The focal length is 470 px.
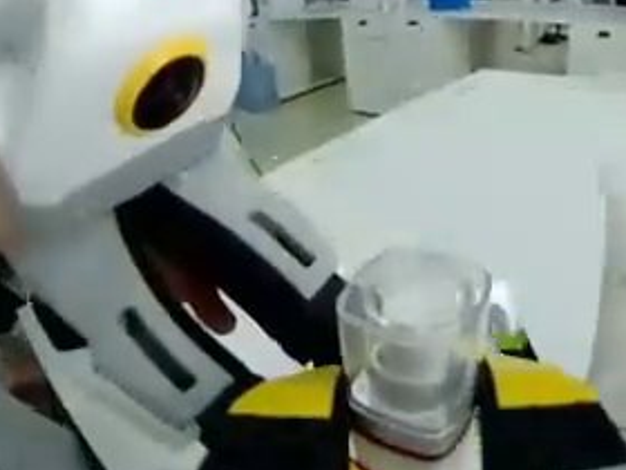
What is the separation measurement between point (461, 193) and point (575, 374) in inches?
12.35

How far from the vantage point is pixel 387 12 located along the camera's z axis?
2.613 metres

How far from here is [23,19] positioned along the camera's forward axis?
3.14 inches

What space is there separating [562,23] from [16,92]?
8.072ft

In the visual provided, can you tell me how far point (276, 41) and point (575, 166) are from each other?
3433 millimetres

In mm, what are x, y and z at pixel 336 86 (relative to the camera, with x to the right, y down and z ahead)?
(184, -1290, 3952)

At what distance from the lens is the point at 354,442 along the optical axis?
0.378 feet

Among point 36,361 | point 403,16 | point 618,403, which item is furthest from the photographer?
point 403,16

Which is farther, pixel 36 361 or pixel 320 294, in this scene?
pixel 36 361

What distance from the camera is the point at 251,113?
3.682 m

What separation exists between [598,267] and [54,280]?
0.435m

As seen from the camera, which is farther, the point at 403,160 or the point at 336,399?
the point at 403,160

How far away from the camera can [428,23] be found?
2.461 meters

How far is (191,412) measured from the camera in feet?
0.375

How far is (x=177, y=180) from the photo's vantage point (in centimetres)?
14.2

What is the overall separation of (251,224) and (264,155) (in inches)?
108.21

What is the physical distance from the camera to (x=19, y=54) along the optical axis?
0.083m

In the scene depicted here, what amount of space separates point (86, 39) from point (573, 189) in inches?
22.51

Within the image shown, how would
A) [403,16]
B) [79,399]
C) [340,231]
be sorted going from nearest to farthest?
1. [79,399]
2. [340,231]
3. [403,16]

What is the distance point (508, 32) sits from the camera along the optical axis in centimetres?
302.4

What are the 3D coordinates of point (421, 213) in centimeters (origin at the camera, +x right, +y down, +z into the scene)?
(12.6, -2.4, 53.9)

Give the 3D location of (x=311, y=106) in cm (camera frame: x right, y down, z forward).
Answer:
(-2.4, -101.3, 364.1)

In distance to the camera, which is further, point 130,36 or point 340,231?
point 340,231
